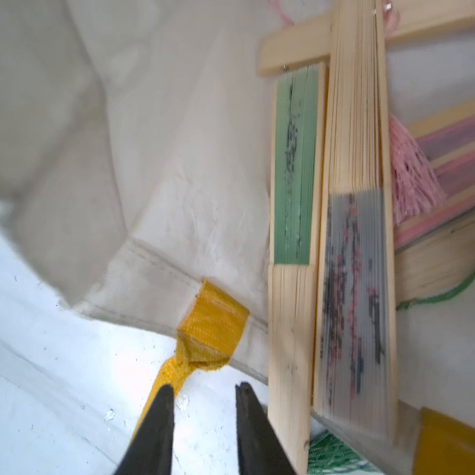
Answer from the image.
Suppose the image is rotated 180 degrees. Which of the grey-and-pink inked fan at pixel (353, 302) or the pink tassel at pixel (412, 181) would end up nearer the top edge?
Answer: the grey-and-pink inked fan
If you widened the canvas to add room next to the green fan at pixel (296, 169) on the side away from the pink tassel at pixel (412, 181), which edge would you extend, left or right?
Answer: left
Looking from the bottom of the picture upward, is the grey-and-pink inked fan at pixel (353, 302) seen later than the pink tassel at pixel (412, 181)?
Answer: no
Sorting the pink tassel at pixel (412, 181) and the green fan at pixel (296, 169) by pixel x in descending order, which comes first, the pink tassel at pixel (412, 181) or the green fan at pixel (296, 169)?
Answer: the pink tassel
